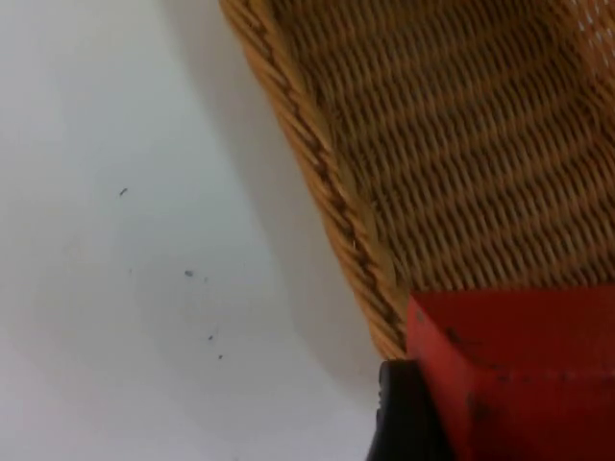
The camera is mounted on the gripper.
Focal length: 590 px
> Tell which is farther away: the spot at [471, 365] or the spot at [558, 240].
spot at [558, 240]
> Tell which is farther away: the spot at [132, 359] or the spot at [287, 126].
spot at [132, 359]
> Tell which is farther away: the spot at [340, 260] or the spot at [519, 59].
spot at [519, 59]
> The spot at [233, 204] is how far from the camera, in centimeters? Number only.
28.8
